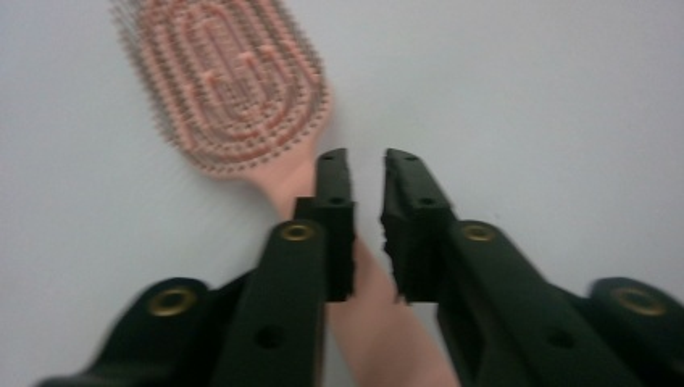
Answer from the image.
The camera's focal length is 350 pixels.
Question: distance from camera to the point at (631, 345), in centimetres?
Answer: 5.5

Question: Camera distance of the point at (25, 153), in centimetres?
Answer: 16.7

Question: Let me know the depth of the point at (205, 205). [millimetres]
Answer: 151

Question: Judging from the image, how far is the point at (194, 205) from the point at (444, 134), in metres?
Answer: 0.113

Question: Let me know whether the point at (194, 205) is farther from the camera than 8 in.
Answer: No.

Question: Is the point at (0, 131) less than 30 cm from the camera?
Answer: Yes.

